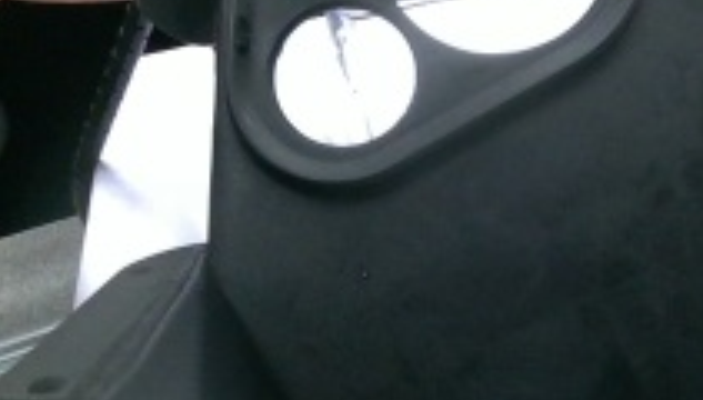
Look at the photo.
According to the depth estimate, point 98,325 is 0.076 metres from the camera.
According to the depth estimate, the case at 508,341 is 0.078 metres from the camera.
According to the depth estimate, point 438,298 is 0.079 metres from the camera.
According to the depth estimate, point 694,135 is 0.079 metres from the camera.
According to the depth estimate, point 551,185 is 0.079 metres from the camera.
